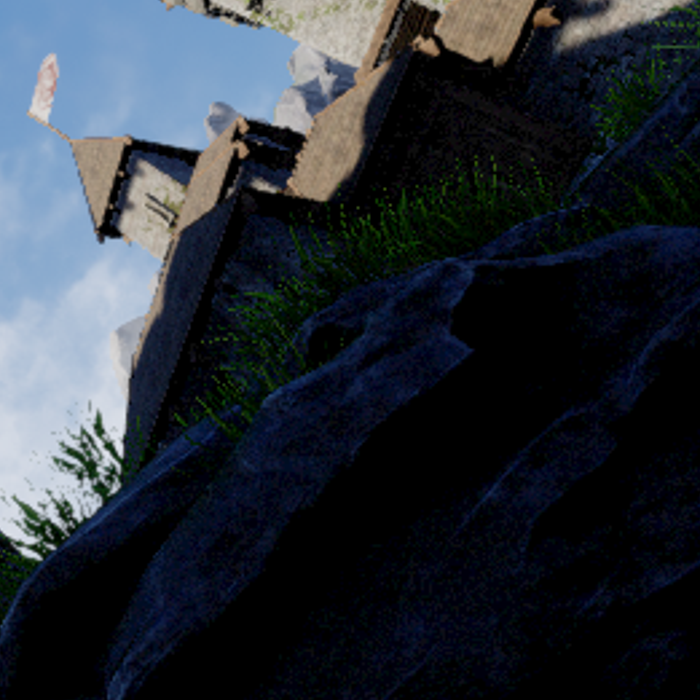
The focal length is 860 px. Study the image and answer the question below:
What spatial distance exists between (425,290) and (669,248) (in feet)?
5.29

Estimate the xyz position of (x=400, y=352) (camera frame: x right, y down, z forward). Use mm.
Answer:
(221, 49, 4403)

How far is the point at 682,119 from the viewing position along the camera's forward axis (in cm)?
770

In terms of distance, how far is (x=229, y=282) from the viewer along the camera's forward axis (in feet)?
50.0

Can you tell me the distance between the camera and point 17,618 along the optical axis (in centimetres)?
462

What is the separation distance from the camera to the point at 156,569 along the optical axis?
4.24 meters

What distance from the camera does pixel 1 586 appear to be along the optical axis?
16.6ft

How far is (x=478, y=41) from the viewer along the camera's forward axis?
65.6ft

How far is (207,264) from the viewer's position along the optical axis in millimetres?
15453

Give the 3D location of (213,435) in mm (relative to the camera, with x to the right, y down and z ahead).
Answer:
(-893, 569, 5402)

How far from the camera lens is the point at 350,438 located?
4.08 m

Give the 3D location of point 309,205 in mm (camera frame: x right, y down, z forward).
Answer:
(-852, -2445, 16135)

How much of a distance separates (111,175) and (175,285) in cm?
1936

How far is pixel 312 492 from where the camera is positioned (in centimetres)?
408

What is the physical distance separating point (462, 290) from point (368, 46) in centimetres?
4613
